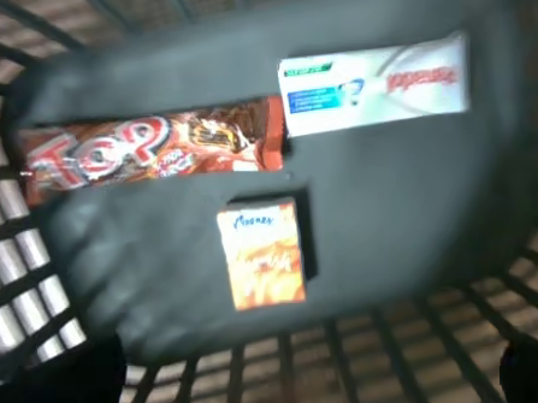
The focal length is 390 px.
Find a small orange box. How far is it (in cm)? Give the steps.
Location: (267, 255)
Endpoints: (254, 203), (271, 304)
Span in the image = sqrt((271 - 254)^2 + (304 - 203)^2) = 102 px
Actual span: about 7.3 cm
Depth = focal length * actual span / span in the image = 390 * 7.3 / 102 = 27.9 cm
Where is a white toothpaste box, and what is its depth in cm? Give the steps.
Location: (377, 88)
Endpoints: (283, 98), (467, 72)
Span in the image = sqrt((467 - 283)^2 + (98 - 72)^2) = 186 px
Actual span: about 12.2 cm
Depth = focal length * actual span / span in the image = 390 * 12.2 / 186 = 25.6 cm
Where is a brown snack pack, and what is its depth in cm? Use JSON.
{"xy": [151, 147], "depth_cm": 25.9}
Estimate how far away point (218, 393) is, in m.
0.256
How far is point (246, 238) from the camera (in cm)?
26.7
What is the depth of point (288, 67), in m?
0.245
